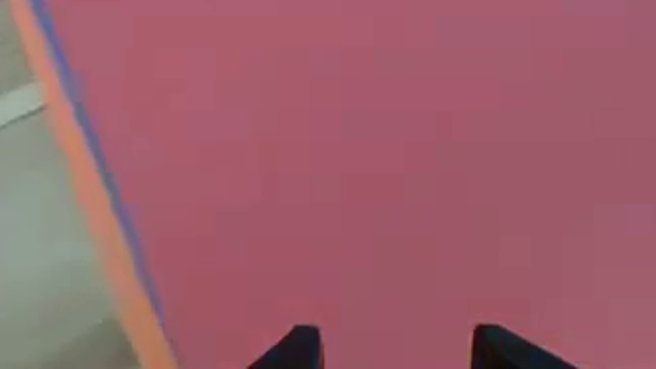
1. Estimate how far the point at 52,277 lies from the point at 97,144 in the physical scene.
approximately 1.8 in
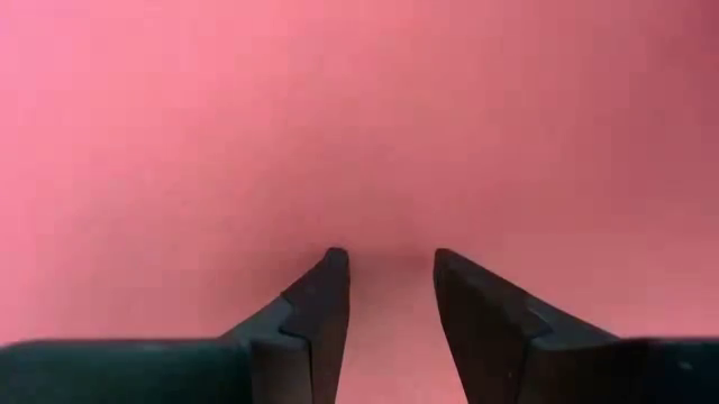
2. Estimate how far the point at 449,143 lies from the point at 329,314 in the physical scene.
approximately 2.6 in
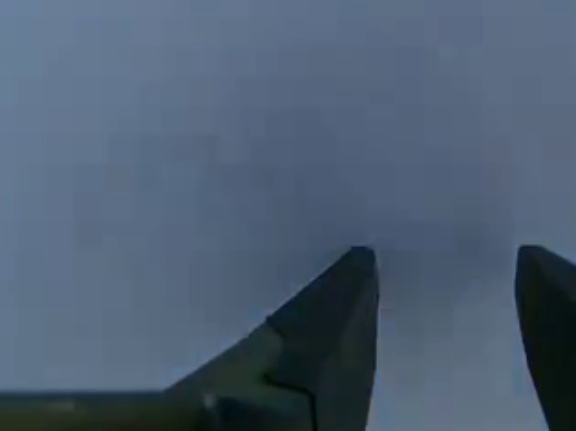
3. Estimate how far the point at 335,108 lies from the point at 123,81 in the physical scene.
approximately 1.5 in
